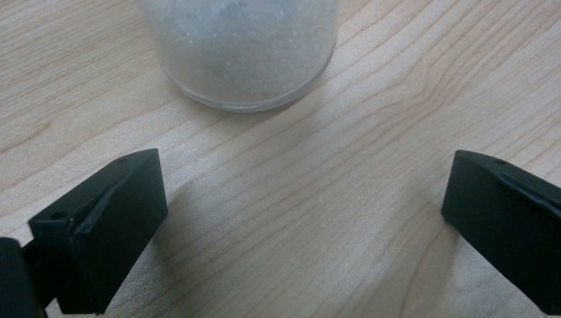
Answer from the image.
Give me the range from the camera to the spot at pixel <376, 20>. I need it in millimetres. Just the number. 166
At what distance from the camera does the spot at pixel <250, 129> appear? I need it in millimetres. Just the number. 143
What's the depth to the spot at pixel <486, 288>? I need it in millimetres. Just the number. 121
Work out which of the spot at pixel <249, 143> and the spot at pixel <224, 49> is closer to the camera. spot at pixel <224, 49>
